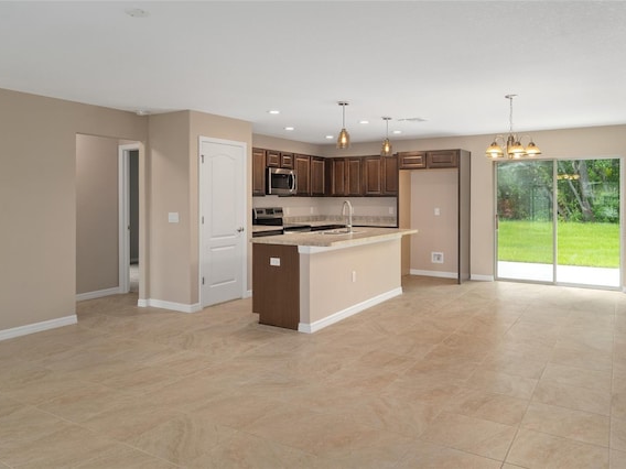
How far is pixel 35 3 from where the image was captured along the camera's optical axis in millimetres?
2999

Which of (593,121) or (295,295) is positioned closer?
(295,295)

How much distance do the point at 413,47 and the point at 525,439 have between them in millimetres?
2823

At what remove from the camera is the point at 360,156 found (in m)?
9.79

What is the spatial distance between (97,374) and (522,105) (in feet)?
18.0

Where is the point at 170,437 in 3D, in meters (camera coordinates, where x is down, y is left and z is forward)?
(1.23, 0.86, 3.02)

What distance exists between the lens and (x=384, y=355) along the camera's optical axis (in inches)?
182

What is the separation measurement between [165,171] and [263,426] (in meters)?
4.37

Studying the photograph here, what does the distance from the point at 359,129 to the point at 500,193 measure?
2.77 meters

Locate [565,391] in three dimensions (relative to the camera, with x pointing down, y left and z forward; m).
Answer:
(1.17, -1.88, 3.73)

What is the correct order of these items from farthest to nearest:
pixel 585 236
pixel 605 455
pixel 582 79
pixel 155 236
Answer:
pixel 585 236 > pixel 155 236 > pixel 582 79 > pixel 605 455

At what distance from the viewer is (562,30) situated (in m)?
3.47

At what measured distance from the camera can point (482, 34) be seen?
3529 mm

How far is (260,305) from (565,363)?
124 inches

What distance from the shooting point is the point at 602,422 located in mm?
3202

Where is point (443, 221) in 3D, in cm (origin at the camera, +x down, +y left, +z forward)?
(-24, -243, 932)

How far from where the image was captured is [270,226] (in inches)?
340

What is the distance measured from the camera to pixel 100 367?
14.1 feet

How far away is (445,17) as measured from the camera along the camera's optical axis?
10.5 ft

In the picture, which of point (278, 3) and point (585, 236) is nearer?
point (278, 3)

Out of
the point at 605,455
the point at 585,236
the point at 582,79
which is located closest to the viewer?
the point at 605,455

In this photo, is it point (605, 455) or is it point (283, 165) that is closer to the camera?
point (605, 455)

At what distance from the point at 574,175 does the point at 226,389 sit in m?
6.90
